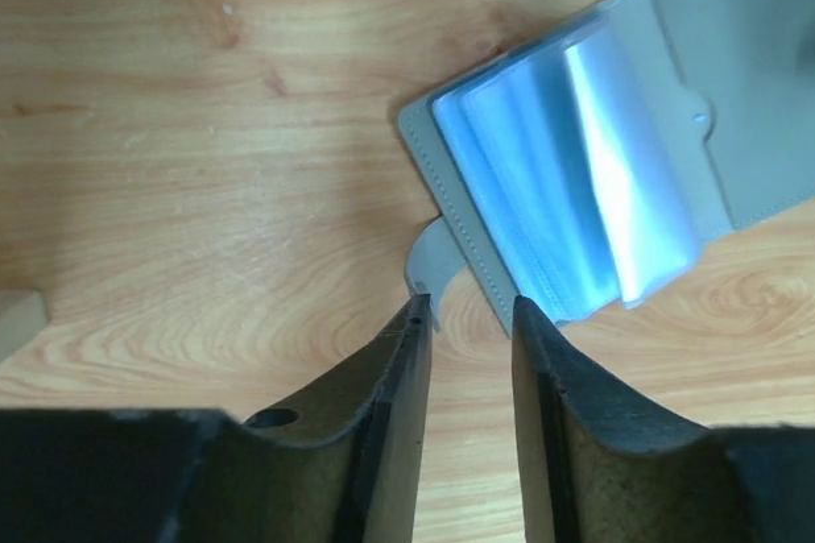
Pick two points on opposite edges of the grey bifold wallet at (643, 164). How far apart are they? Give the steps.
Real span ≈ 10.1 cm
Opposite edges: (568, 21), (696, 263)
Span in the image = sqrt((696 - 568)^2 + (263 - 21)^2) = 274 px
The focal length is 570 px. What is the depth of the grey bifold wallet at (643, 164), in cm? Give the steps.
Depth = focal length * real span / span in the image = 570 * 10.1 / 274 = 21.0 cm
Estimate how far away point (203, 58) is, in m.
0.182
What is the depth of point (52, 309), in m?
0.191
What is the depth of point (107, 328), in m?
0.196
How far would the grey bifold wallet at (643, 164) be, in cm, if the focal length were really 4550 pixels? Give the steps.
Depth = focal length * real span / span in the image = 4550 * 10.1 / 274 = 167.7 cm
